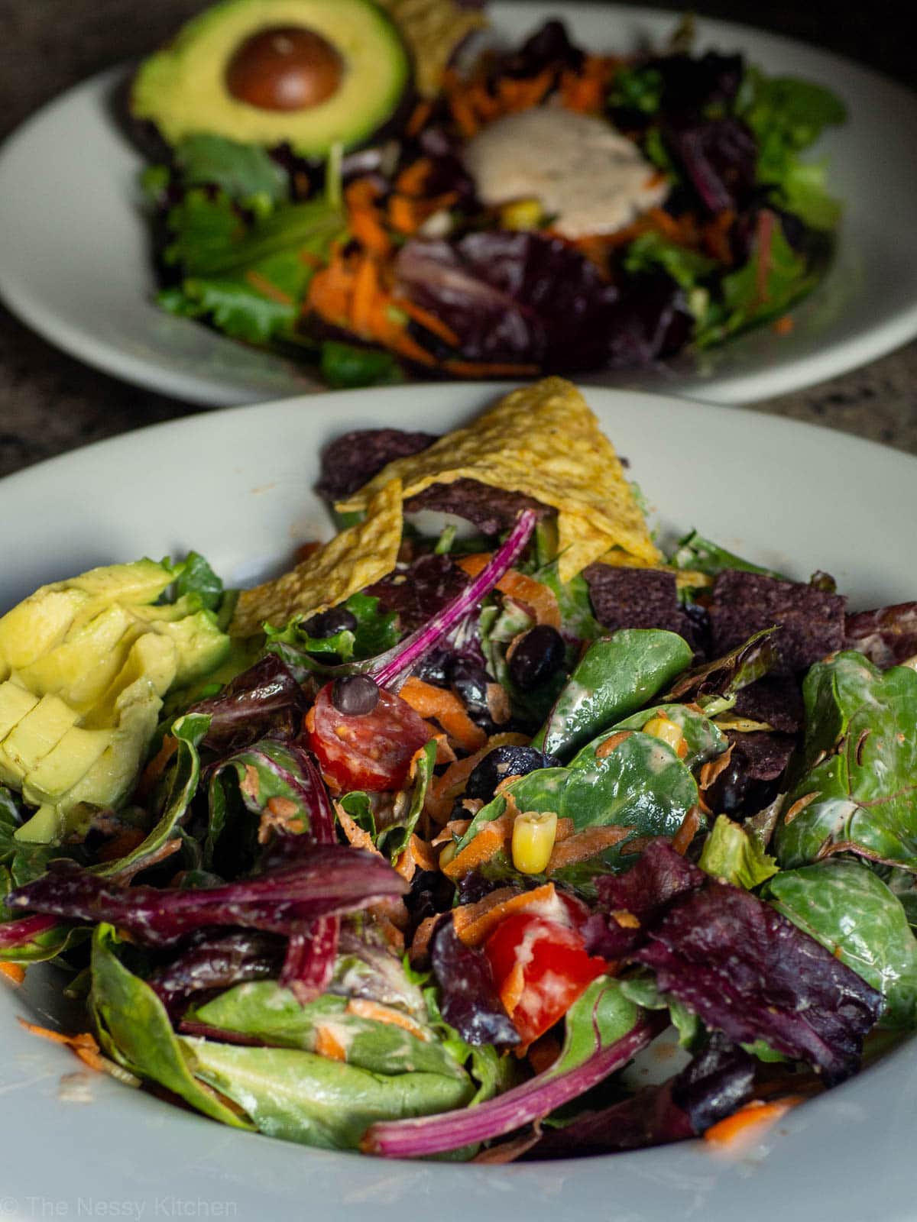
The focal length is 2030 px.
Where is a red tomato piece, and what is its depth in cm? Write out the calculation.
Location: (539, 971)
Edge pixels: (529, 913), (547, 1029)
Apparent span = sqrt((547 - 529)^2 + (1029 - 913)^2) = 117 px
Real span: about 2.2 cm
Distance = focal length * real span / apparent span = 2030 * 2.2 / 117 = 38.2 cm
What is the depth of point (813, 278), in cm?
63.4
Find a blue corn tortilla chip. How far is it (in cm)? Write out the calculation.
Location: (477, 504)
Edge pixels: (405, 501), (552, 512)
Apparent span = sqrt((552 - 405)^2 + (512 - 501)^2) = 147 px
Real span: about 3.5 cm
Distance = focal length * real span / apparent span = 2030 * 3.5 / 147 = 48.3 cm
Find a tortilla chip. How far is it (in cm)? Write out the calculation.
Location: (538, 468)
Edge pixels: (389, 463), (639, 507)
Apparent span = sqrt((639 - 389)^2 + (507 - 463)^2) = 254 px
Real span: about 6.0 cm
Distance = focal length * real span / apparent span = 2030 * 6.0 / 254 = 48.0 cm
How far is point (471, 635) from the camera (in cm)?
45.3
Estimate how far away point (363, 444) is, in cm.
50.1
